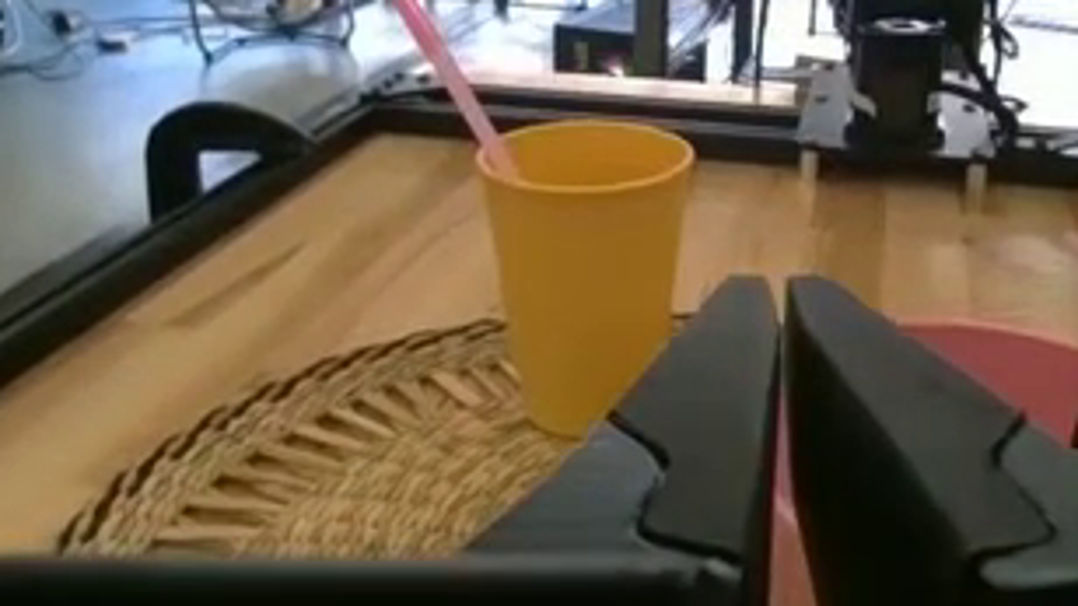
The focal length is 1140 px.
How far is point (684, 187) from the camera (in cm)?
41.1
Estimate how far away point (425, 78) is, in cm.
87.3
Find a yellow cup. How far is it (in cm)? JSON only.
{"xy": [589, 211], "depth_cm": 38.9}
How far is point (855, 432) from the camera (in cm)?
7.9
